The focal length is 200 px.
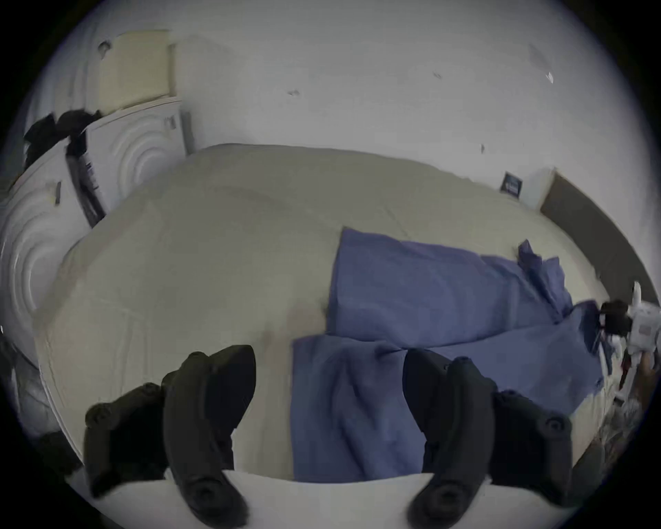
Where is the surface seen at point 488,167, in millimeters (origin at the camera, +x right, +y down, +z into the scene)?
(860, -537, 752)

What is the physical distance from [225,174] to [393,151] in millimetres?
750

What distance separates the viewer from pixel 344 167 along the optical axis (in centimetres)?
54.1

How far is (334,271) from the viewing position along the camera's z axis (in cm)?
24.0

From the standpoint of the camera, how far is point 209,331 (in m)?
0.169

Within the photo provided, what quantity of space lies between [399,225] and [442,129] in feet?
2.607

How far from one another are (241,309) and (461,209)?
54.4cm

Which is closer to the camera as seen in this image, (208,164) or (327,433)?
(327,433)

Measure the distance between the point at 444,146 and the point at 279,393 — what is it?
3.612 ft

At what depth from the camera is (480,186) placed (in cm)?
72.5

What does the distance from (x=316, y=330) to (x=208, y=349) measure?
11.1 cm

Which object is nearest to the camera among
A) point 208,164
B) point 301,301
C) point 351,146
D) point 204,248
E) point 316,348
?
point 316,348

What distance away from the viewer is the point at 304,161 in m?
0.567

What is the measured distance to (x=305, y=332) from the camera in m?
0.183

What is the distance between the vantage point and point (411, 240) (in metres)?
0.300

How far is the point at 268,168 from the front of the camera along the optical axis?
0.492 m

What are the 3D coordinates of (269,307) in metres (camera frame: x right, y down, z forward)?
(-0.065, 0.045, 0.198)

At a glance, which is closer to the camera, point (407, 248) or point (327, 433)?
point (327, 433)

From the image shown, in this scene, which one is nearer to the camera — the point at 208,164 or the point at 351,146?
the point at 208,164

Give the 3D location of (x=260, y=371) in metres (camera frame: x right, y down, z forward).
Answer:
(-0.063, 0.095, 0.152)

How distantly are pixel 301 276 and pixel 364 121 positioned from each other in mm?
855

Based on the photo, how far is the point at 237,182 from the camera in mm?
411

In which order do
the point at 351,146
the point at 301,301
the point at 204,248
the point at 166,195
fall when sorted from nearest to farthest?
the point at 301,301, the point at 204,248, the point at 166,195, the point at 351,146
